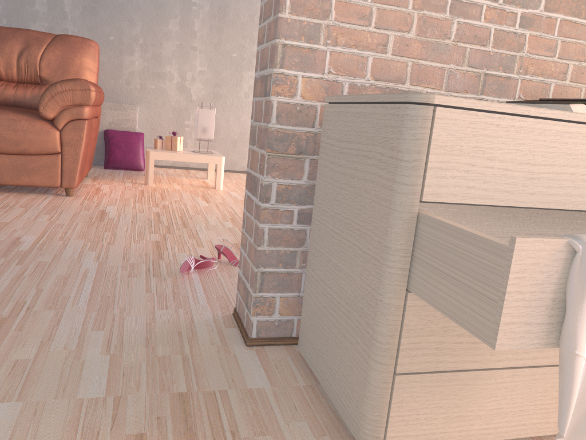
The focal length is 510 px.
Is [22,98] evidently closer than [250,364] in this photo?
No

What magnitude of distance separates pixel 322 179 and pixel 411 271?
37cm

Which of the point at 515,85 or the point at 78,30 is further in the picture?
the point at 78,30

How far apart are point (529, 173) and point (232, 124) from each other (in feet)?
13.5

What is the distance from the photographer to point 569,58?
4.37ft

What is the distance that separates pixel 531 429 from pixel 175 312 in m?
0.91

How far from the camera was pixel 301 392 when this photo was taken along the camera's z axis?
1.06 meters

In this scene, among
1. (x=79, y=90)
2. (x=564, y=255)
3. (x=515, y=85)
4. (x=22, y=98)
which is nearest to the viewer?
(x=564, y=255)

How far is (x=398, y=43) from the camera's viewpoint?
119 centimetres

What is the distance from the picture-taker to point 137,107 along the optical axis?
4.32m

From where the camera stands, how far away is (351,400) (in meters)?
0.91

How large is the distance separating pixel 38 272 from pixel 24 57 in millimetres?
2248

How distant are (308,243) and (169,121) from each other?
3662mm

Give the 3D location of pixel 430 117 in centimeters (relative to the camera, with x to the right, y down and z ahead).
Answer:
(20, -15, 75)

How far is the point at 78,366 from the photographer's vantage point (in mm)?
1070

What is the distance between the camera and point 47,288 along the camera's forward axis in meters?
1.48

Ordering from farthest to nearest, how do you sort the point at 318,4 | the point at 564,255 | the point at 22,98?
the point at 22,98
the point at 318,4
the point at 564,255

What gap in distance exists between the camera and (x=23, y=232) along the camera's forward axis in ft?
6.70

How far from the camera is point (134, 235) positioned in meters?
2.17

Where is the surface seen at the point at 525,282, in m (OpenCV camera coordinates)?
(0.27, 0.07, 0.60)

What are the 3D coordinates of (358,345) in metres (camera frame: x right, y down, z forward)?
(0.12, 0.22, 0.89)

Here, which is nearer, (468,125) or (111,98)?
(468,125)

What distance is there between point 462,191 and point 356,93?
0.48 meters
